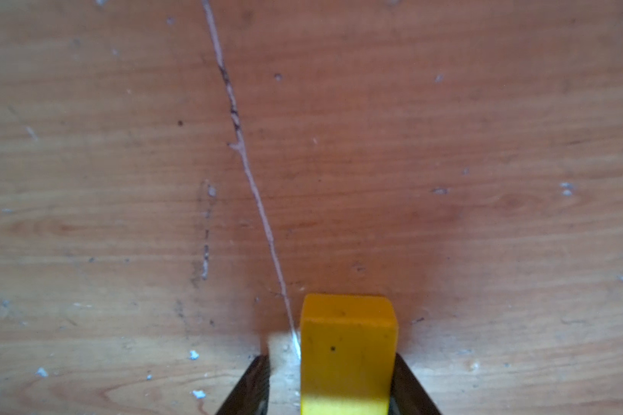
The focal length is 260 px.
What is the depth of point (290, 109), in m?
0.072
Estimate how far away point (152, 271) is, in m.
0.088
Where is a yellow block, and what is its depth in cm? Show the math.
Location: (347, 324)
Edge pixels: (301, 375), (391, 375)
Size in pixels = 391 - 301 = 90 px
Physical size ≈ 2.8 cm
Depth = focal length · physical size / size in pixels = 260 · 2.8 / 90 = 8.1 cm
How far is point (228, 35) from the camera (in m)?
0.068
